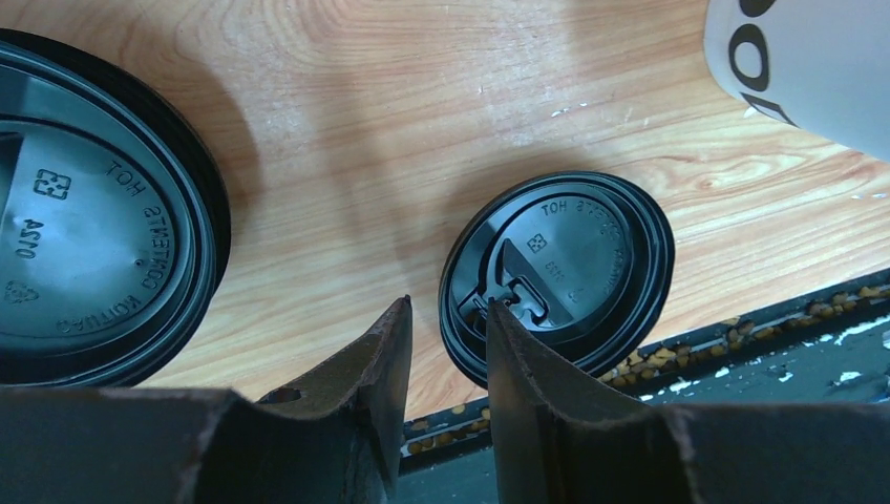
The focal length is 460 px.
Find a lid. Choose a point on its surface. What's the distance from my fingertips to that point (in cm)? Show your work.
Where the fingertips would meet: at (448, 309), depth ≈ 14.9 cm
Lid: at (564, 251), depth ≈ 17.2 cm
Forward = object depth - fingertip depth = 17.2 - 14.9 = 2.3 cm
Right of the fingertips ≈ 4.3 cm
Down from the fingertips ≈ -1.9 cm
Distance = √(forward² + right² + down²) = √(2.3² + 4.3² + (-1.9)²) = 5.2 cm
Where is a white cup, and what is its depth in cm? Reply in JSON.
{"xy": [796, 51], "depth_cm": 11.2}
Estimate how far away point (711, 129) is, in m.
0.165
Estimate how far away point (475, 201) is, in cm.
16.2
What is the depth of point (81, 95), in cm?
9.8
